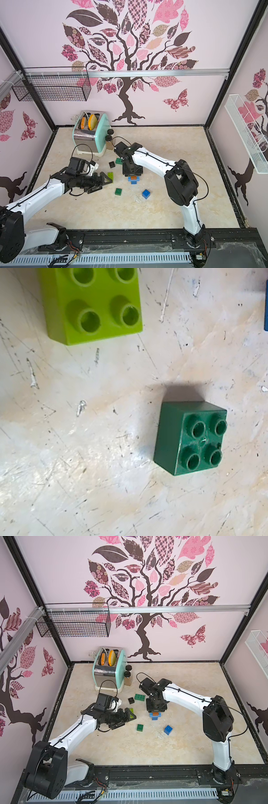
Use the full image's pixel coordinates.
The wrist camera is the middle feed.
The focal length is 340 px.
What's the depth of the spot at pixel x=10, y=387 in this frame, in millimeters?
147 mm.

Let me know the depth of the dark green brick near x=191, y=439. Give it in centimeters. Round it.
18 cm.

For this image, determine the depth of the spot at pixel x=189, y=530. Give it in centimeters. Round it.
22 cm.

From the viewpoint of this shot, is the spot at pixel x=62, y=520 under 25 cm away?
Yes.

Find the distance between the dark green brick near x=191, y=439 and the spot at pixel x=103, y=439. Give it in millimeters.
43 mm.

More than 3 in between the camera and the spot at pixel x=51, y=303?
Yes.

